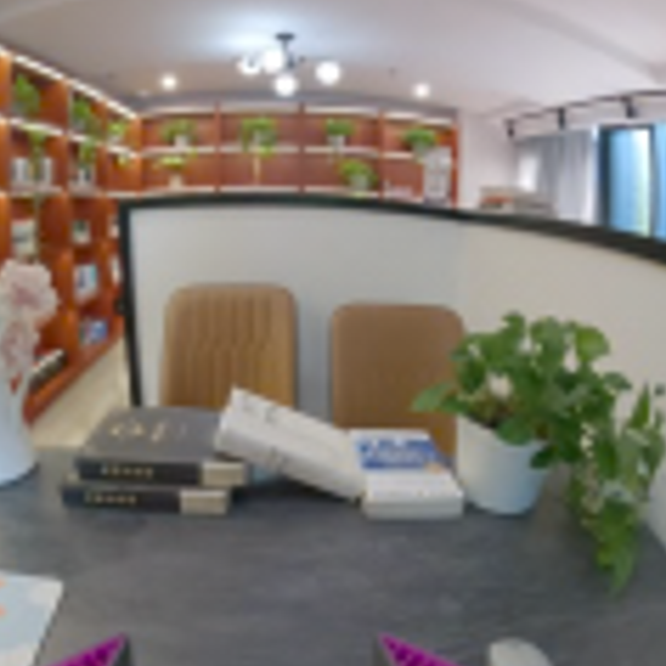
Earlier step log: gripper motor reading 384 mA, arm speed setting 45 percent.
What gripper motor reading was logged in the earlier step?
The gripper motor reading was 384 mA.
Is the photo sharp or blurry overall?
The photo is blurry overall, with fine details and small lettering smeared.
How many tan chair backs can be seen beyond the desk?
Two chair backs
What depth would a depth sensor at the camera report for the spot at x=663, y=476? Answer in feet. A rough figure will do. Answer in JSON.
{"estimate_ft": 2}
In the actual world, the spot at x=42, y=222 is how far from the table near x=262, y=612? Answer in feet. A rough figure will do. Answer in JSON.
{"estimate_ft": 11}
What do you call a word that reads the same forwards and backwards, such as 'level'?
A word that reads the same in both directions is called a palindrome.
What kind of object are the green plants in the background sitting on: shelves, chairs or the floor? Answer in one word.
Shelves
